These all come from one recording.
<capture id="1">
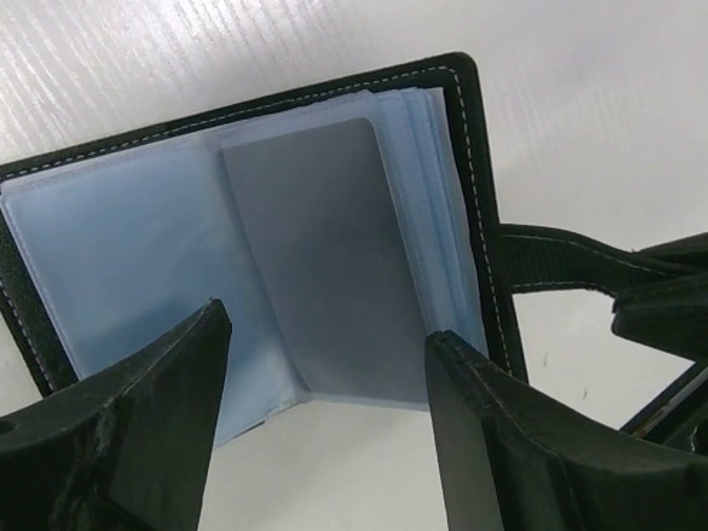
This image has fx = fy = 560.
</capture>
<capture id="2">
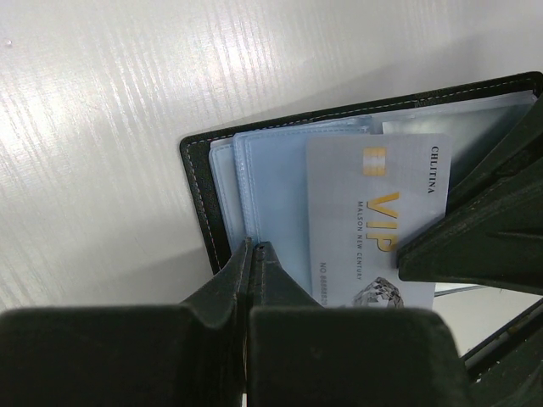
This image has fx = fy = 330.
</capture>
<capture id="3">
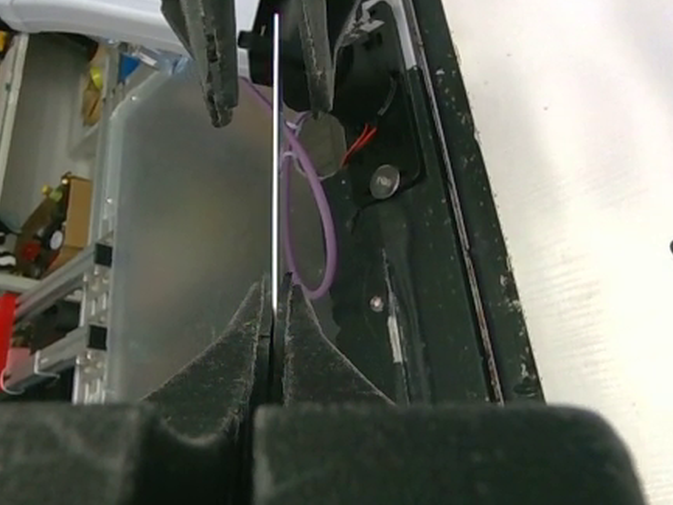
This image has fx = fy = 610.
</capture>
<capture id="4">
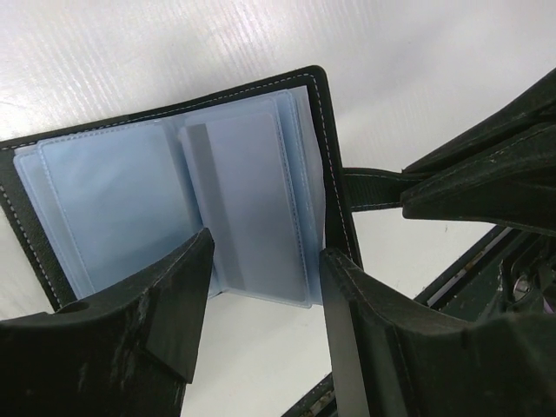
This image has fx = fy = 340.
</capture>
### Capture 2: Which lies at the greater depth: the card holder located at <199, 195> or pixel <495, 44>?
Pixel <495, 44>

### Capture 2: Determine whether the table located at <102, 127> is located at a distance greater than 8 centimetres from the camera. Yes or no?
Yes

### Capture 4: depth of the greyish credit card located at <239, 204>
15.5 centimetres

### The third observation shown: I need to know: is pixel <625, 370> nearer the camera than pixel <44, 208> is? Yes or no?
Yes

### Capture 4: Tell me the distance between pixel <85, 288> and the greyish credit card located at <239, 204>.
7.9 centimetres

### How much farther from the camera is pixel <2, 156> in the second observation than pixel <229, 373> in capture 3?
2.7 centimetres

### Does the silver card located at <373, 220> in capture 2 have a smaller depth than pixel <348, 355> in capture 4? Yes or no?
No

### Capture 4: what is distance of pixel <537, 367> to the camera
3.0 centimetres

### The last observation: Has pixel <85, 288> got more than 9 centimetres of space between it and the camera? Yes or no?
Yes

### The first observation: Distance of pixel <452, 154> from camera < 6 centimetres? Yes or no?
No

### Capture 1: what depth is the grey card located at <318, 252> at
15.6 centimetres

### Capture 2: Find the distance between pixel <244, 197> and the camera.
13.9 centimetres

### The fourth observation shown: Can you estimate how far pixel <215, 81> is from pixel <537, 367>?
17.3 centimetres

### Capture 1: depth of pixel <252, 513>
20.0 centimetres

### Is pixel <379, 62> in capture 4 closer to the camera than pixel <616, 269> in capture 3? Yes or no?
Yes

